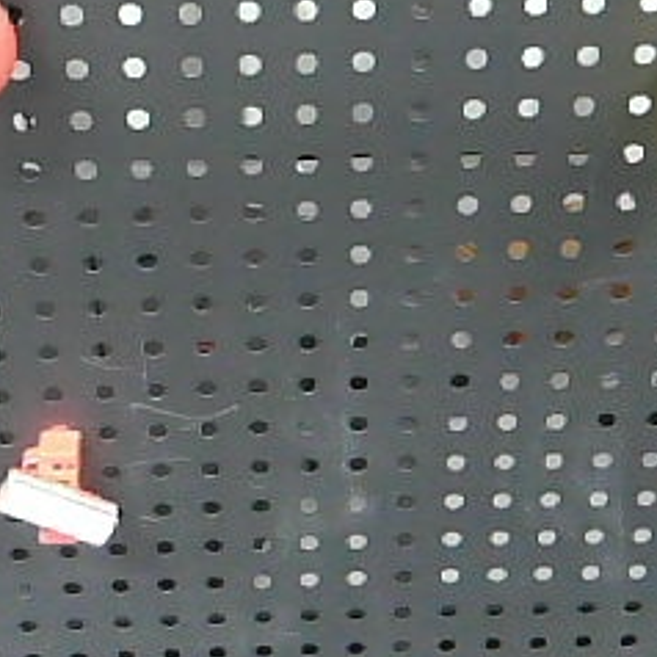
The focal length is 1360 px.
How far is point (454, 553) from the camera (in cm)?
45.6
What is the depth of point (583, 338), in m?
0.419
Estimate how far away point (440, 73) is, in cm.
38.0
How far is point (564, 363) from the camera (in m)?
0.424
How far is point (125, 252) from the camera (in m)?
0.400
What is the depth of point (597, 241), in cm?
40.6
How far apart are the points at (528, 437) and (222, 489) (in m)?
0.101
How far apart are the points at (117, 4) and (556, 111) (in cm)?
12.7
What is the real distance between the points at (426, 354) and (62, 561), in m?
0.143
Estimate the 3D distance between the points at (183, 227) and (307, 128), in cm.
4.8
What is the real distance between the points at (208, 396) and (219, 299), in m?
0.036
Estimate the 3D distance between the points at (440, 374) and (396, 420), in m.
0.022
